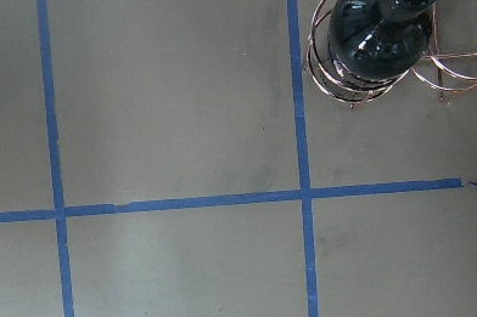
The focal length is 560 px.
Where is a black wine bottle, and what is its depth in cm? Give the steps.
Pixel: (381, 21)
Edge pixels: (335, 6), (431, 27)
Size in pixels = sqrt((431 - 335)**2 + (27 - 6)**2) = 98 px
Physical size ~ 6.7 cm
Distance from the camera = focal length * physical size / size in pixels = 560 * 6.7 / 98 = 38.3 cm
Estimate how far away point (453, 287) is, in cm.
55.9
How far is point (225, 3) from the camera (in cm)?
54.2
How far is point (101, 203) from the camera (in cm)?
55.6
